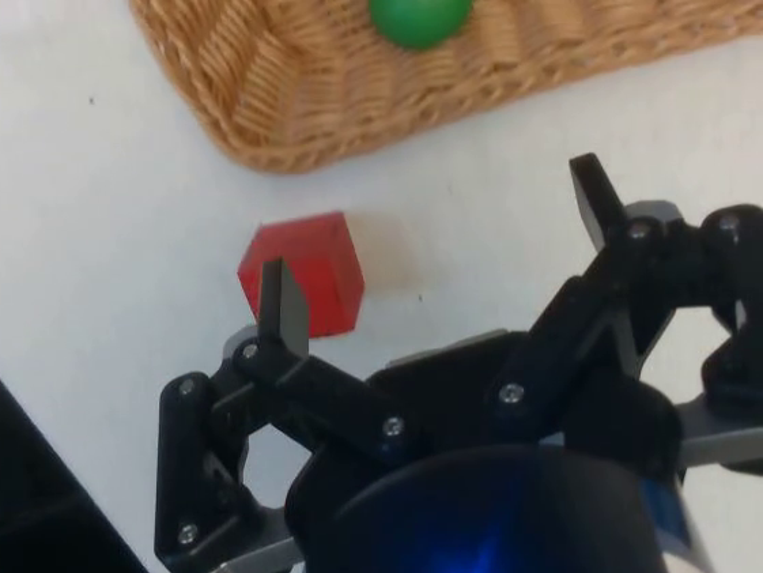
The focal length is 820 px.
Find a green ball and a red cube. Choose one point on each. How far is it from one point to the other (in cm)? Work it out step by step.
Green ball: pixel (411, 23), depth ≈ 34.1 cm
Red cube: pixel (314, 245), depth ≈ 41.4 cm
Difference in the image plane ≈ 9.2 cm
Depth difference = 41.4 - 34.1 = 7.3 cm
Straight-line distance = √(difference in the image plane² + depth difference²) = √(9.2² + 7.3²) = 11.7 cm
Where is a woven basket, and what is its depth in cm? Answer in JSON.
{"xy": [293, 82], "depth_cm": 38.0}
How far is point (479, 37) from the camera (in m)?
0.34
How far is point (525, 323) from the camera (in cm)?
46.2
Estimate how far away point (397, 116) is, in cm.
34.1
